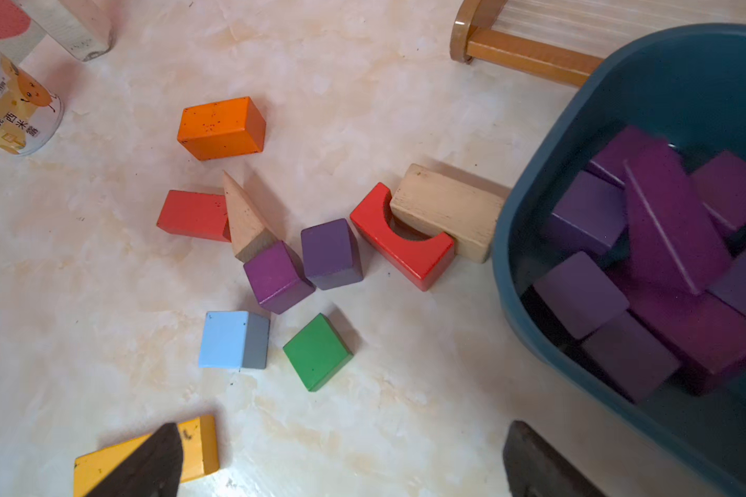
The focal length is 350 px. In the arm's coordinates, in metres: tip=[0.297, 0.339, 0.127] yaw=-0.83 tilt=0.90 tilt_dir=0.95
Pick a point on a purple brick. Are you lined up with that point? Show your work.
Purple brick: at (331, 256)
Spot straight below the gripper: (391, 424)
Gap right in the picture ~ -0.026 m
Gap up in the picture ~ 0.083 m
Picture right, in the arm's axes = (cos(yaw), sin(yaw)) = (cos(-0.83), sin(-0.83)) = (0.675, -0.738)
Picture up, in the arm's axes = (-sin(yaw), cos(yaw)) = (0.738, 0.675)
Move = gap right * picture right + gap up * picture up = -0.026 * (0.675, -0.738) + 0.083 * (0.738, 0.675) = (0.044, 0.075) m
New position = tip + move = (0.297, 0.339) + (0.044, 0.075) = (0.341, 0.414) m
Distance to move = sqrt(0.044**2 + 0.075**2) = 0.087 m
Lined up (within 0.02 m)? 0.087 >= 0.02, so no
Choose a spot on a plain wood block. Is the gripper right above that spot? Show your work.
Plain wood block: at (439, 205)
Spot straight below the gripper: (391, 424)
Gap right in the picture ~ 0.037 m
Gap up in the picture ~ 0.106 m
Picture right, in the arm's axes = (cos(yaw), sin(yaw)) = (cos(-0.83), sin(-0.83)) = (0.675, -0.738)
Picture up, in the arm's axes = (-sin(yaw), cos(yaw)) = (0.738, 0.675)
Move = gap right * picture right + gap up * picture up = 0.037 * (0.675, -0.738) + 0.106 * (0.738, 0.675) = (0.103, 0.044) m
New position = tip + move = (0.297, 0.339) + (0.103, 0.044) = (0.400, 0.383) m
Distance to move = sqrt(0.103**2 + 0.044**2) = 0.112 m
Lined up (within 0.02 m)? 0.112 >= 0.02, so no
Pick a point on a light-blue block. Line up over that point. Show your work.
Light-blue block: at (234, 340)
Spot straight below the gripper: (391, 424)
Gap right in the picture ~ -0.084 m
Gap up in the picture ~ 0.040 m
Picture right, in the arm's axes = (cos(yaw), sin(yaw)) = (cos(-0.83), sin(-0.83)) = (0.675, -0.738)
Picture up, in the arm's axes = (-sin(yaw), cos(yaw)) = (0.738, 0.675)
Move = gap right * picture right + gap up * picture up = -0.084 * (0.675, -0.738) + 0.040 * (0.738, 0.675) = (-0.027, 0.089) m
New position = tip + move = (0.297, 0.339) + (-0.027, 0.089) = (0.270, 0.428) m
Distance to move = sqrt((-0.027)**2 + 0.089**2) = 0.093 m
Lined up before the move (within 0.02 m)? 0.093 >= 0.02, so no
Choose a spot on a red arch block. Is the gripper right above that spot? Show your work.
Red arch block: at (422, 260)
Spot straight below the gripper: (391, 424)
Gap right in the picture ~ 0.025 m
Gap up in the picture ~ 0.078 m
Picture right, in the arm's axes = (cos(yaw), sin(yaw)) = (cos(-0.83), sin(-0.83)) = (0.675, -0.738)
Picture up, in the arm's axes = (-sin(yaw), cos(yaw)) = (0.738, 0.675)
Move = gap right * picture right + gap up * picture up = 0.025 * (0.675, -0.738) + 0.078 * (0.738, 0.675) = (0.074, 0.034) m
New position = tip + move = (0.297, 0.339) + (0.074, 0.034) = (0.371, 0.373) m
Distance to move = sqrt(0.074**2 + 0.034**2) = 0.081 m
Lined up (within 0.02 m)? 0.081 >= 0.02, so no
